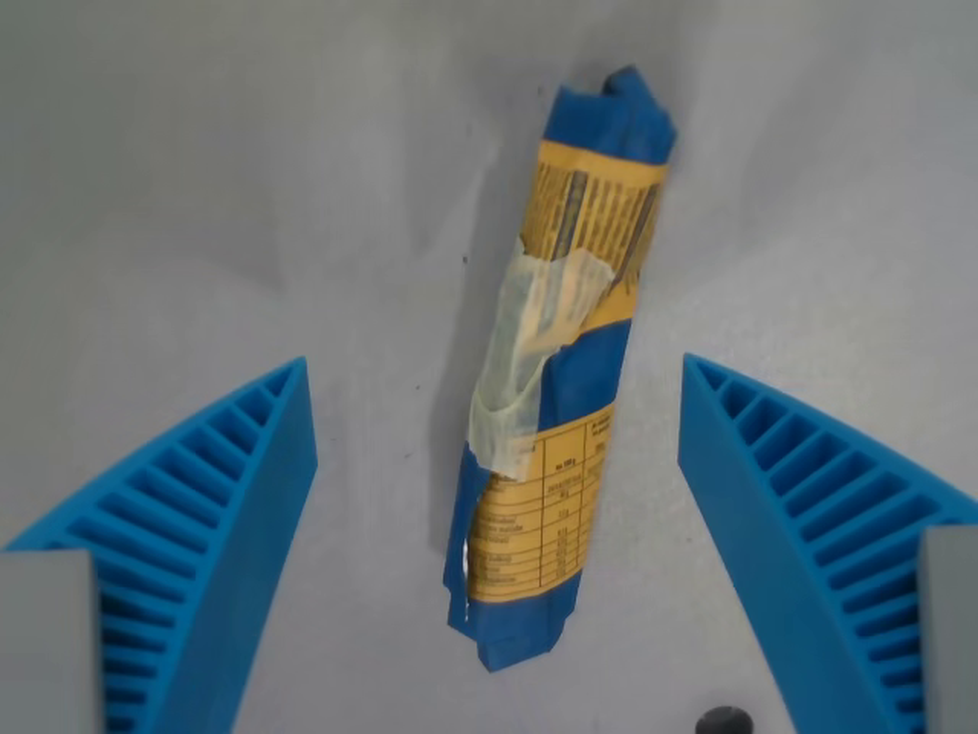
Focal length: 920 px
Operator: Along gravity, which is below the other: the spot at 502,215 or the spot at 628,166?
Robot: the spot at 502,215
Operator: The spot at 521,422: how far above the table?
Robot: 0.032 meters
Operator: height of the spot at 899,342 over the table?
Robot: 0.000 meters
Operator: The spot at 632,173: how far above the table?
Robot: 0.035 meters
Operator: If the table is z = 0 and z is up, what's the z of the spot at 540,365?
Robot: 0.030 meters
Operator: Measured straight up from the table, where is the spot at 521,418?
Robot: 0.032 meters
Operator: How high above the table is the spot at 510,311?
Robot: 0.028 meters
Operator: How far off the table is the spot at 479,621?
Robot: 0.033 meters
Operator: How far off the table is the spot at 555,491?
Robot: 0.027 meters
